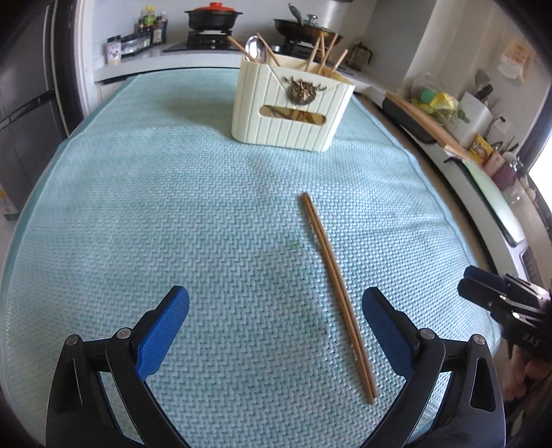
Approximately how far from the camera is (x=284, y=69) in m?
0.205

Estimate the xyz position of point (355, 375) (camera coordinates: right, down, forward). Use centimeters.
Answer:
(7.0, 12.7, 14.3)

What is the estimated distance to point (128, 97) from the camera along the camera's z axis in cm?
34.9

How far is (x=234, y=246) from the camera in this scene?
198 millimetres

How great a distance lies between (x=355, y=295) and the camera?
0.192 meters

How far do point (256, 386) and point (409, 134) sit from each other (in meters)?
0.689

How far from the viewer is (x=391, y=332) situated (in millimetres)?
73

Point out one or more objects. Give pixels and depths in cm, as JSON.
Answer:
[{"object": "metal spoon", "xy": [256, 48], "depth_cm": 24.9}, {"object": "cream utensil holder", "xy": [293, 107], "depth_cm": 25.1}, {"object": "light-blue mat", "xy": [172, 214], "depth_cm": 20.2}]

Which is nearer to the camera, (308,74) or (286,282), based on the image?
(286,282)

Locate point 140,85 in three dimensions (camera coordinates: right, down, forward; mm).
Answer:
(-368, -392, 397)

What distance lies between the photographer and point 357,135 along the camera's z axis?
411mm

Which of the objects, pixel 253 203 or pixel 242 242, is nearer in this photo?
pixel 242 242

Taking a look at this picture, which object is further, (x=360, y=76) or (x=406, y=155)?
(x=360, y=76)

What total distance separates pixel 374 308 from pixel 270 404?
4.36 inches

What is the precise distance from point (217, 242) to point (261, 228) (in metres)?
0.047

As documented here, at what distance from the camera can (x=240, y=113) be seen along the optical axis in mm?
261

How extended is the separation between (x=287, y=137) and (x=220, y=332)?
0.267 meters

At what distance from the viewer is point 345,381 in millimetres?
139
